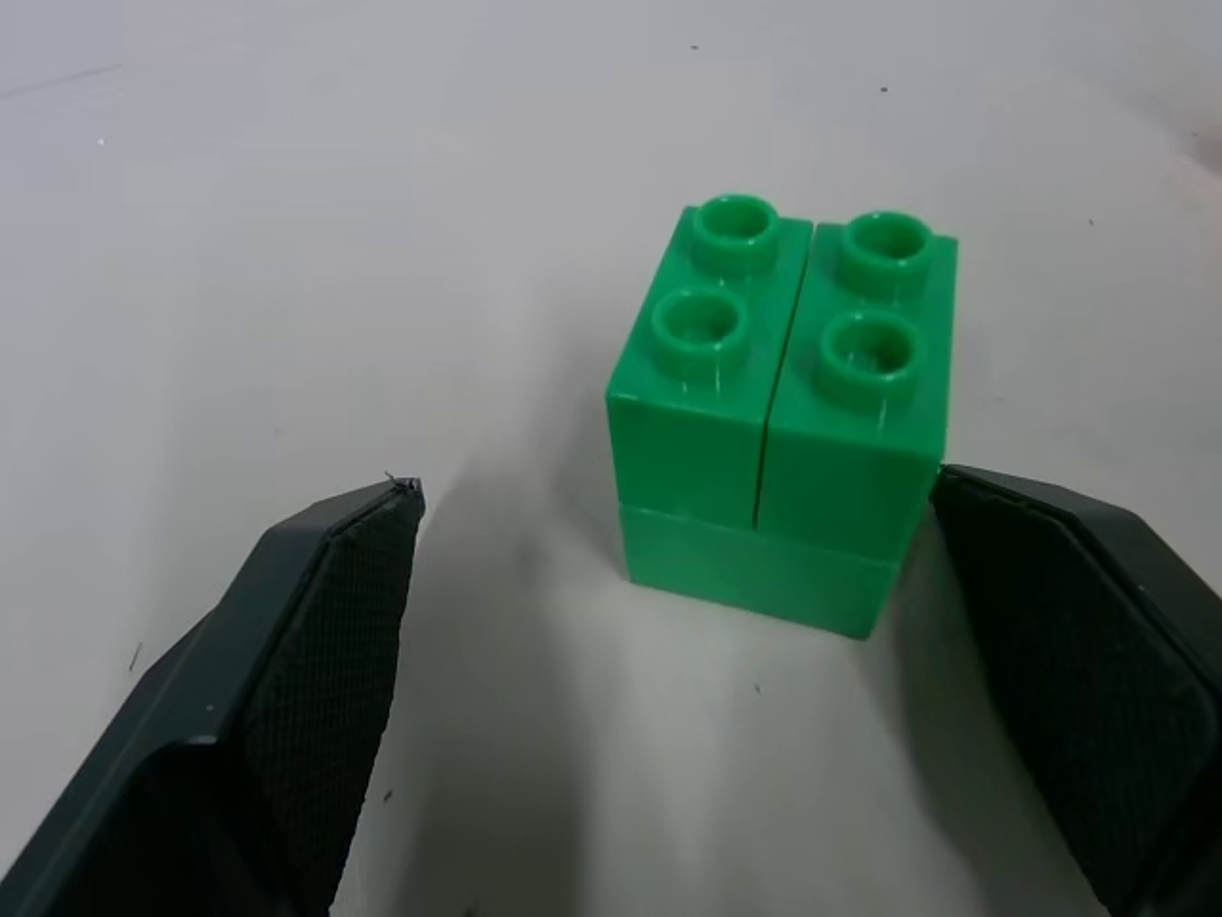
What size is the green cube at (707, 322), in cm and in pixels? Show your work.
True size ≈ 4.0 cm
Edge pixels: (669, 513), (733, 195)
Apparent size = √((733 − 669)² + (513 − 195)²) = 324 px
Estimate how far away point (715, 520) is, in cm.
8.6
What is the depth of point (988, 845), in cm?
8.1
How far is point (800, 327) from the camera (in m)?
0.082
